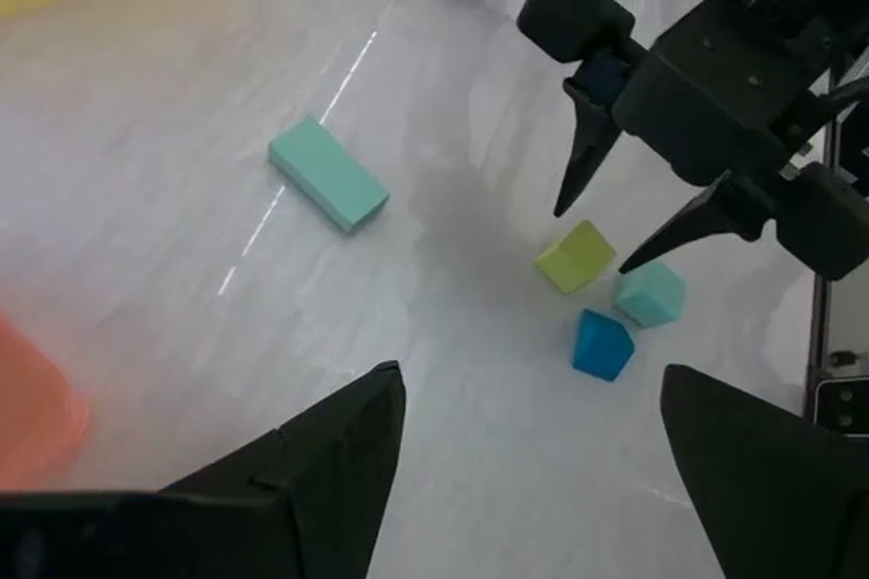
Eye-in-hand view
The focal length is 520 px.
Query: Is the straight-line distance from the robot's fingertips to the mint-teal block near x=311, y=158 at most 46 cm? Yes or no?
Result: Yes.
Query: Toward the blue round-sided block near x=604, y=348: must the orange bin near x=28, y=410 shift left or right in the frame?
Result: Right.
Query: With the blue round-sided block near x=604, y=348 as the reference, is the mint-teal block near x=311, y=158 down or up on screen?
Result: Up.
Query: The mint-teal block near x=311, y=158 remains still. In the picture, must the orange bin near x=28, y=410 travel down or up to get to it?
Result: Up.
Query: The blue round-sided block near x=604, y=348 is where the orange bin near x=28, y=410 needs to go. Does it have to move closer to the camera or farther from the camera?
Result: Farther.
